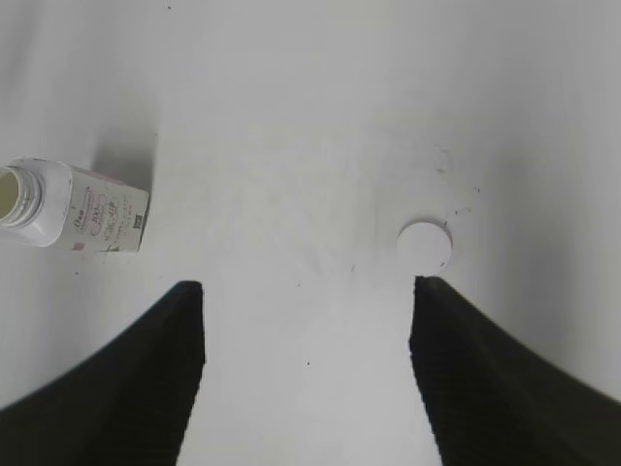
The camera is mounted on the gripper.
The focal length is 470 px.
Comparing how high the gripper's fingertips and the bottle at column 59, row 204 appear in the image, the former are lower.
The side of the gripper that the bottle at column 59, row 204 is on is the left.
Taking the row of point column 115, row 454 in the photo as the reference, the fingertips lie above it.
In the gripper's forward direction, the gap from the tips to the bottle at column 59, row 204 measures 7.4 inches.
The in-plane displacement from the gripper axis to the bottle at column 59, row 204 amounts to 6.2 inches to the left and 1.9 inches down.
